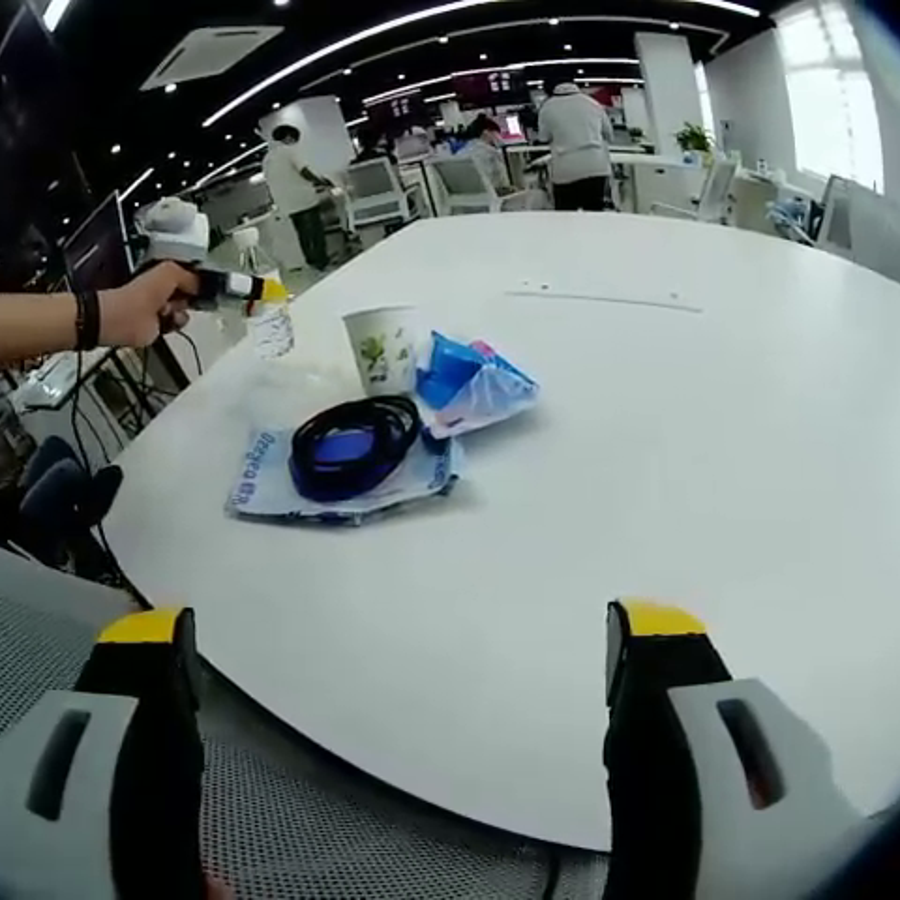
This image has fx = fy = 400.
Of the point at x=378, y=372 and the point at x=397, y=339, the point at x=378, y=372 is lower.
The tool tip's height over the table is 0.100 m.
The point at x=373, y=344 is 0.072 m above the table.
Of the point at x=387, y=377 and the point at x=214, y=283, the point at x=214, y=283 is higher.
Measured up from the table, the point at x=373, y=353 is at 0.064 m.
